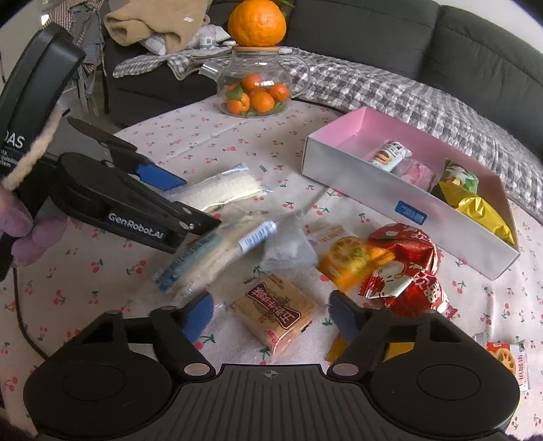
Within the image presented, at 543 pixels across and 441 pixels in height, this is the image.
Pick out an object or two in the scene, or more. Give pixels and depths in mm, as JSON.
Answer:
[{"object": "brown biscuit pack", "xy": [277, 313], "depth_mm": 135}]

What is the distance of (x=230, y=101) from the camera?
0.38 m

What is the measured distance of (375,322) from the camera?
0.265ft

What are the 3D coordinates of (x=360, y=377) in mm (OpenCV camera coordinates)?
(22, 36, 53)

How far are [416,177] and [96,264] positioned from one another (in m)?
0.32

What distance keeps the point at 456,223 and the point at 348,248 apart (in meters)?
0.12

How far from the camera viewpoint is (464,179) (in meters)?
0.22

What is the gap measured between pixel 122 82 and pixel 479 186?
1.22 m

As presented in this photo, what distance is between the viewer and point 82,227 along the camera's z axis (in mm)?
200

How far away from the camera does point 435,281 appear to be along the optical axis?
0.465 feet

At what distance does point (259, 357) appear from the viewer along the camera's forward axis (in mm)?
137

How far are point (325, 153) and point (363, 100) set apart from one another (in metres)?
0.23

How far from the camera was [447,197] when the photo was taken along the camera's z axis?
193mm

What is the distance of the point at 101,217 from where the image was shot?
107 millimetres

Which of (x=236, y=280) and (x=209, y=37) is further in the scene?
(x=209, y=37)

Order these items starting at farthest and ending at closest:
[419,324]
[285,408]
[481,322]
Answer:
[481,322], [419,324], [285,408]

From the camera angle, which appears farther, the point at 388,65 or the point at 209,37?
the point at 209,37

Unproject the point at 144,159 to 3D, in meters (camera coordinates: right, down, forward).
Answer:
(-0.109, -0.064, 0.191)
